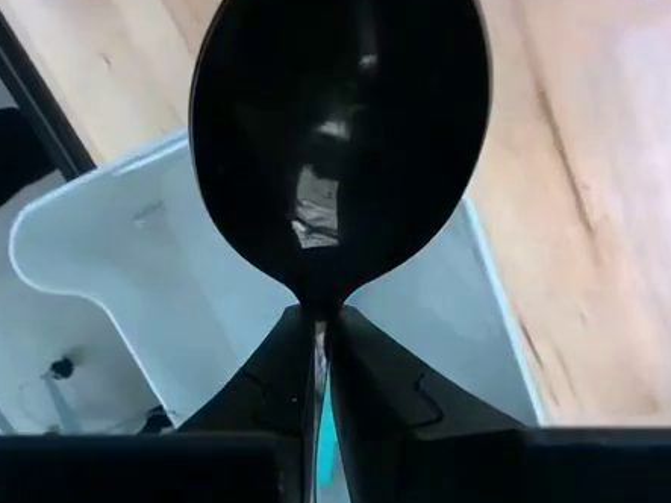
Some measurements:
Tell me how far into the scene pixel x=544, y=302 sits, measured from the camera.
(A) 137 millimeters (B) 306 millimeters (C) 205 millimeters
C
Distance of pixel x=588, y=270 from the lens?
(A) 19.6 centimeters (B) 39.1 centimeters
A
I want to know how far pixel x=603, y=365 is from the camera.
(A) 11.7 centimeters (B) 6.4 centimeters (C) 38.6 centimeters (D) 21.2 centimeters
D
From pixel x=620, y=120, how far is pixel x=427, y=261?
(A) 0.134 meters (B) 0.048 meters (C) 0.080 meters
C
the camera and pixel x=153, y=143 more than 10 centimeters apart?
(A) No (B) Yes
B
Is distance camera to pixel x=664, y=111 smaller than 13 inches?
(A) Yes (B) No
A
